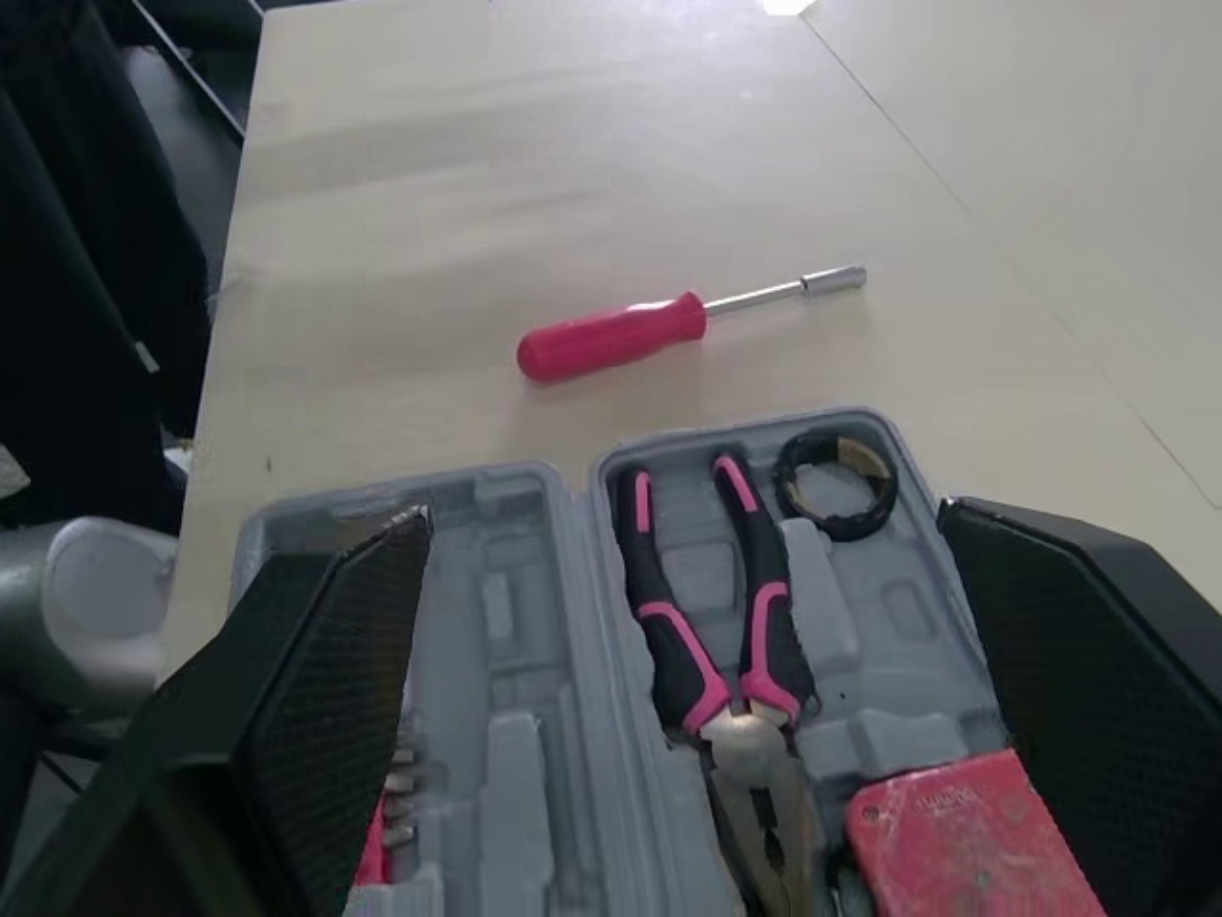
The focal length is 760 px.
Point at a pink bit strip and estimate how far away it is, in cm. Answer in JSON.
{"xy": [760, 688], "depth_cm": 22.8}
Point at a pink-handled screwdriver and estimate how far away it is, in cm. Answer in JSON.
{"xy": [569, 348], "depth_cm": 32.8}
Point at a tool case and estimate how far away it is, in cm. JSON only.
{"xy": [558, 803], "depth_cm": 22.1}
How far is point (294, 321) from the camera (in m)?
0.381
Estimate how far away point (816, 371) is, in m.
0.335
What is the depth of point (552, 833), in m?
0.217
